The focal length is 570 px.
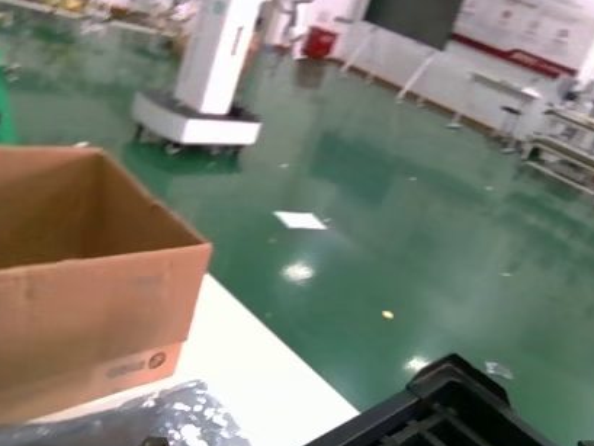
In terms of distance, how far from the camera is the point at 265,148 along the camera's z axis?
413.6 cm

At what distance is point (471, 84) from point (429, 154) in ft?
7.164

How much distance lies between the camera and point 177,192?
2.977 metres

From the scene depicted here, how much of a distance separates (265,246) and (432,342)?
2.908 feet

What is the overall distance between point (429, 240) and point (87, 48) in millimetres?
3595

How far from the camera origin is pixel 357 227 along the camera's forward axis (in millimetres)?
3298

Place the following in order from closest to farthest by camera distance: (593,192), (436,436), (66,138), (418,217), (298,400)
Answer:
(436,436) < (298,400) < (66,138) < (418,217) < (593,192)

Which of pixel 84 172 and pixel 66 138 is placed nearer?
pixel 84 172

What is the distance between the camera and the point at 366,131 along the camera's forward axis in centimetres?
563.1

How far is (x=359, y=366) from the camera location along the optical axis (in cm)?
208.5

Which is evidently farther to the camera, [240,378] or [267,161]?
[267,161]

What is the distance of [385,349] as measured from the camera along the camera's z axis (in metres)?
2.237

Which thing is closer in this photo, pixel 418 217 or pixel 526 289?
pixel 526 289

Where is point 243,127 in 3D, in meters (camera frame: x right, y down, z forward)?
(-0.326, -0.591, 3.528)

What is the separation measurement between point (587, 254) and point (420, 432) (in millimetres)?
4338

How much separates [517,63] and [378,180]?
11.951ft

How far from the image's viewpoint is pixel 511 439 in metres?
0.481

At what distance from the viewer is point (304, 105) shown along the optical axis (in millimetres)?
5818

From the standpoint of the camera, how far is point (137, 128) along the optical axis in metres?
3.504

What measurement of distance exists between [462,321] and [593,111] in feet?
14.804

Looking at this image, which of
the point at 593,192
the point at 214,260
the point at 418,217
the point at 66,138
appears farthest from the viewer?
the point at 593,192

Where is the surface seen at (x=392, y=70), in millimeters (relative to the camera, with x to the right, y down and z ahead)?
(1337, -2122, 7802)

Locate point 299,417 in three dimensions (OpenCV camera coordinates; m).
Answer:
(0.004, 0.217, 0.641)
